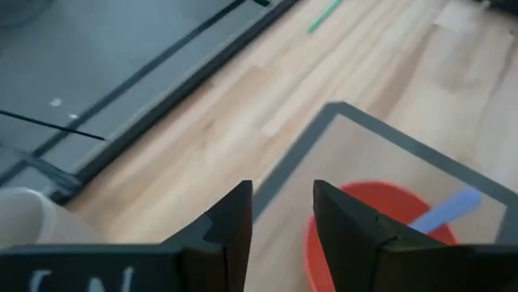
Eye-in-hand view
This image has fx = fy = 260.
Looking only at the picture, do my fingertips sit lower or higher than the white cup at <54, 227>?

higher

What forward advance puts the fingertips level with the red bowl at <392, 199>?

6.1 inches

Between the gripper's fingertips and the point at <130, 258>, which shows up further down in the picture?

the point at <130, 258>

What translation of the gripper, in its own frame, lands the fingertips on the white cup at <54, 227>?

7.9 inches to the left, 3.8 inches down and 4.1 inches forward

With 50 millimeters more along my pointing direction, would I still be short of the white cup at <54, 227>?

yes

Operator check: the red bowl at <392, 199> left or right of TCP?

right

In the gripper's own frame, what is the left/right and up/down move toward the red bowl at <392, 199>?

5.3 inches to the right and 3.8 inches down

